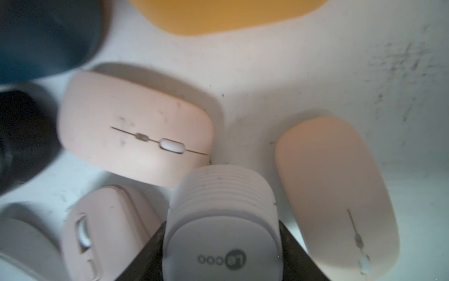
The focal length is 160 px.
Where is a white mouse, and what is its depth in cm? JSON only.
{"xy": [332, 182], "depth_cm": 9.5}
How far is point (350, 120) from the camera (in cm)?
11.2
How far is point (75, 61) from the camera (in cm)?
10.5
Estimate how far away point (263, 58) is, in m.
0.111
